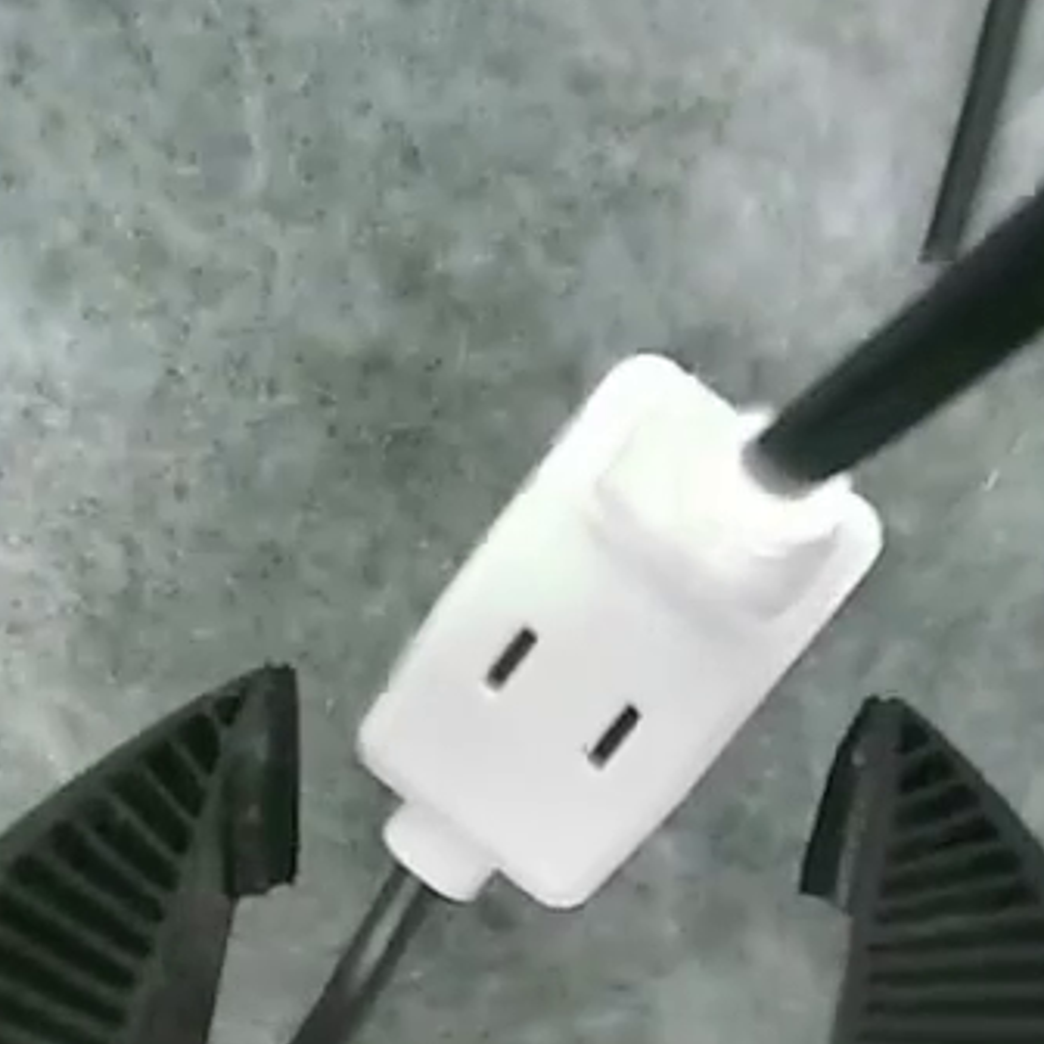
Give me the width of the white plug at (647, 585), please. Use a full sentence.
Side to side, the width of the white plug at (647, 585) is about 3 centimetres.
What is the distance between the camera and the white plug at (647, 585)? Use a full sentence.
From the viewpoint of this photo, the white plug at (647, 585) is 12 centimetres away.
